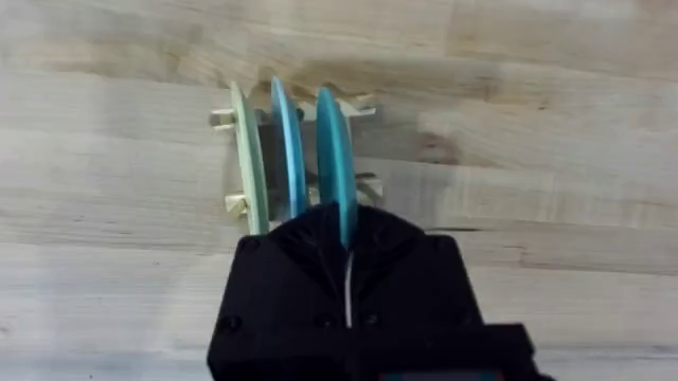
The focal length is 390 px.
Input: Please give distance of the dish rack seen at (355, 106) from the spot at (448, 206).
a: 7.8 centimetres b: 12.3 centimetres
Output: b
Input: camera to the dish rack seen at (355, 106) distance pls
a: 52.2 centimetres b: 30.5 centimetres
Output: b
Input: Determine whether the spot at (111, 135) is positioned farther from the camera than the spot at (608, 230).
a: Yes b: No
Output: b
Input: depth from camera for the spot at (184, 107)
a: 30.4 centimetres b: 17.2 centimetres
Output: a
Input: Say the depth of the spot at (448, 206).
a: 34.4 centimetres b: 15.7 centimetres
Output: a
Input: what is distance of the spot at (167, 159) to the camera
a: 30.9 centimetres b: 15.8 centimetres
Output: a
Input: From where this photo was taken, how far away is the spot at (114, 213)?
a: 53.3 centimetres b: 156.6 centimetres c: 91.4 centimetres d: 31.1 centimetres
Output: d
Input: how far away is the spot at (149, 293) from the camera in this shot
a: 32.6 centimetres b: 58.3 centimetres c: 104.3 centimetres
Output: a
